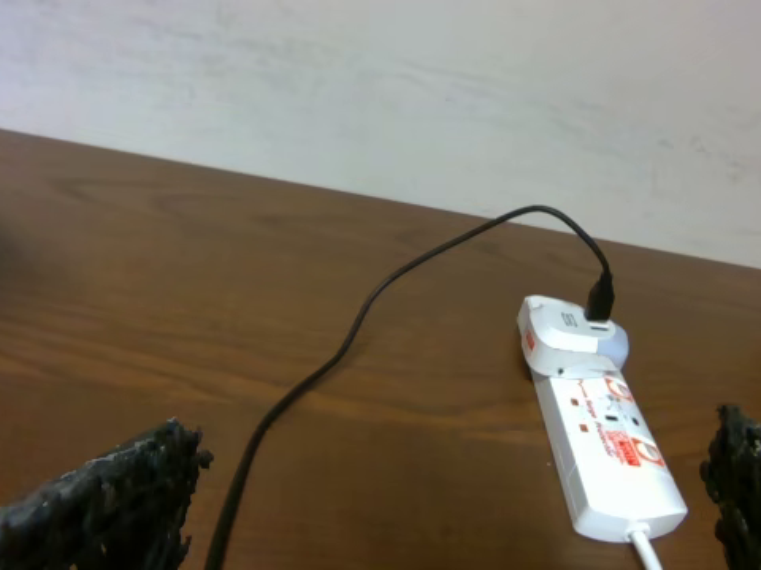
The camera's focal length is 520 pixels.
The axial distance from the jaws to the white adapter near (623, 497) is 12.7cm.
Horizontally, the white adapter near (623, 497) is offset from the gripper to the right.
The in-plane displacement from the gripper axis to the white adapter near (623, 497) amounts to 9.6cm to the right and 14.4cm down.
